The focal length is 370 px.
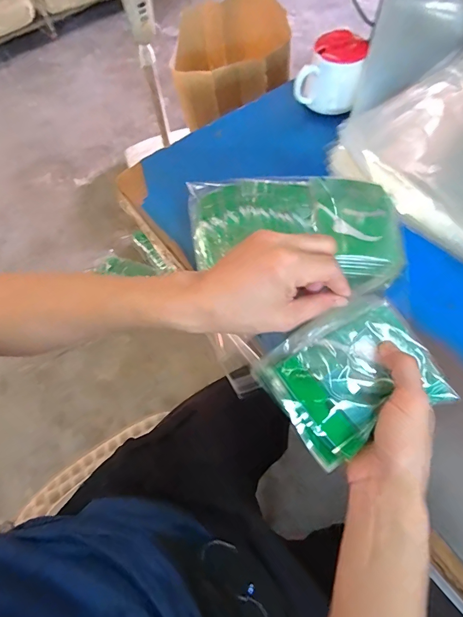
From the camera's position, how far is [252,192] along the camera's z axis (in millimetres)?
496

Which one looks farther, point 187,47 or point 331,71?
point 187,47

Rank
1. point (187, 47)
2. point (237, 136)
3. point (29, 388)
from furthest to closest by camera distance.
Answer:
1. point (29, 388)
2. point (187, 47)
3. point (237, 136)

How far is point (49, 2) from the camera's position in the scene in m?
1.93

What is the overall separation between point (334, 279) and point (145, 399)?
1.02 metres

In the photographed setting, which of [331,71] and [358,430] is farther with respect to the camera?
[331,71]

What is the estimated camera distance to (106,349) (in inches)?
49.59

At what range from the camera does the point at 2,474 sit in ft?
3.61

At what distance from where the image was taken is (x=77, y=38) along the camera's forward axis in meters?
2.09

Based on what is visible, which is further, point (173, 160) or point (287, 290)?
point (173, 160)

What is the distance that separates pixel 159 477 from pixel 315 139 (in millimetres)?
593

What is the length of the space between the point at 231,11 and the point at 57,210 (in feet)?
3.43

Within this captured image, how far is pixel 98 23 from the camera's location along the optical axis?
2102mm

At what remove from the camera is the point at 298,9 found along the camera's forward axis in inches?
79.70

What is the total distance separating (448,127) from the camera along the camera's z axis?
2.234 feet

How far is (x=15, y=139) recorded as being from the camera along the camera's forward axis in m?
1.74

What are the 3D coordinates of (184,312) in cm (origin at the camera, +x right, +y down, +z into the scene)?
(-3.9, 0.4, 30.0)

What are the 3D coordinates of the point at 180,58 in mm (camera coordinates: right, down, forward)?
(-148, -717, 1056)

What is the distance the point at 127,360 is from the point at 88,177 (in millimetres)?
929

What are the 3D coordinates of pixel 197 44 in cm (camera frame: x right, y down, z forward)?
(-9.6, -73.9, 103.1)

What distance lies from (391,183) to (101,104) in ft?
5.80

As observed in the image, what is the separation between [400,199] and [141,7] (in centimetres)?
104.0

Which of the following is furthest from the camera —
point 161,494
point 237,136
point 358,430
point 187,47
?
point 187,47
